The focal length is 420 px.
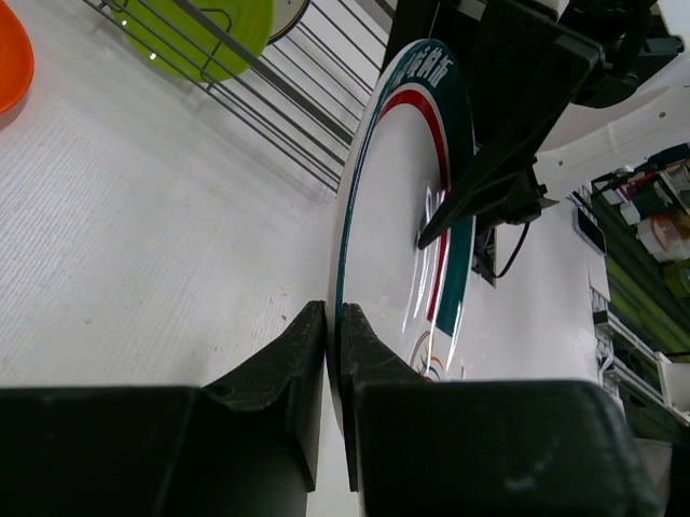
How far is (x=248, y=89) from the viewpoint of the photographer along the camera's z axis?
1.570ft

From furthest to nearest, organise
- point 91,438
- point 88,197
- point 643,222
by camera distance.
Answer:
point 643,222 → point 88,197 → point 91,438

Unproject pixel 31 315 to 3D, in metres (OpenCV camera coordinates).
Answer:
(-0.220, 0.035, 0.290)

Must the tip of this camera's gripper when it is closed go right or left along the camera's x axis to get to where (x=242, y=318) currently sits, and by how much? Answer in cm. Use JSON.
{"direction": "left", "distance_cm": 9.3}

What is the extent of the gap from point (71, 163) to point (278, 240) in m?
0.20

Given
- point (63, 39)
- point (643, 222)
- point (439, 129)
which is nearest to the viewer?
point (439, 129)

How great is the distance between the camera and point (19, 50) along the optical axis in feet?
1.07

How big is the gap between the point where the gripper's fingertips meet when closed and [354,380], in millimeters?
71

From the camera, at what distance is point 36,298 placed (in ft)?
0.96

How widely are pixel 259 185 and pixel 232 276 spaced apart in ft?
0.36

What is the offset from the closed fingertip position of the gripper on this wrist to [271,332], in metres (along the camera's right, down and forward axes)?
(-0.069, 0.050, 0.260)

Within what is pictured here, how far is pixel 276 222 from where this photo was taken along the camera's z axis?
453 mm

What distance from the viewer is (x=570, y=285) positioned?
916 millimetres

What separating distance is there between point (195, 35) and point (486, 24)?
0.933ft

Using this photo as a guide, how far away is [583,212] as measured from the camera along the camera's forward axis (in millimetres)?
1095

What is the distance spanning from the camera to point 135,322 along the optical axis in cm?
33.2

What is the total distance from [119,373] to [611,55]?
373mm

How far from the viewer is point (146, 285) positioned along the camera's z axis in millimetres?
346

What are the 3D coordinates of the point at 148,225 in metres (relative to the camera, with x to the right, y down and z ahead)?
(-0.172, -0.034, 0.361)

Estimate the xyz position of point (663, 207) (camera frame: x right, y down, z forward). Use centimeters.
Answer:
(349.3, -63.5, 461.8)

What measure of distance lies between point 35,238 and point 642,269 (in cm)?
538.8

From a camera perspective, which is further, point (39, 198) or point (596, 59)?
point (39, 198)

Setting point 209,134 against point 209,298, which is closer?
point 209,298

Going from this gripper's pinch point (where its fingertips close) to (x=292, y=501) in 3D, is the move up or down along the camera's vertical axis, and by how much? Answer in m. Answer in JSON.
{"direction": "down", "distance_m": 0.027}

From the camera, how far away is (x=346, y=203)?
0.428ft

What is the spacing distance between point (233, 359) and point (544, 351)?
0.60m
